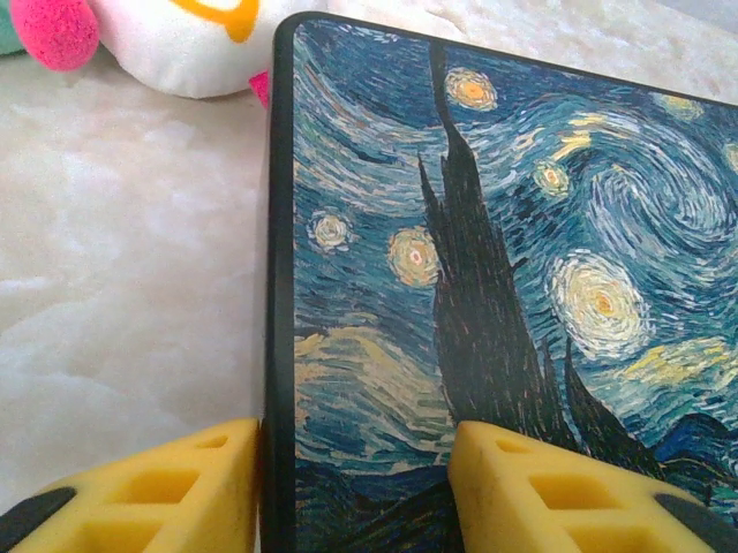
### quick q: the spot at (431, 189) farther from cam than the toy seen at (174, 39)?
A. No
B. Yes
A. No

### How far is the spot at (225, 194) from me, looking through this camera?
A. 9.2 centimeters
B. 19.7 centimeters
B. 19.7 centimeters

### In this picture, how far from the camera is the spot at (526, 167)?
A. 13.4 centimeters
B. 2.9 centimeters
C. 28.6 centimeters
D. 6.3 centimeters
A. 13.4 centimeters

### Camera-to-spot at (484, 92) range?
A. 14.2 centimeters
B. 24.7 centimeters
A. 14.2 centimeters

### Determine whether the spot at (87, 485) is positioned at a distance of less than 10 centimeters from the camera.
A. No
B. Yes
B. Yes

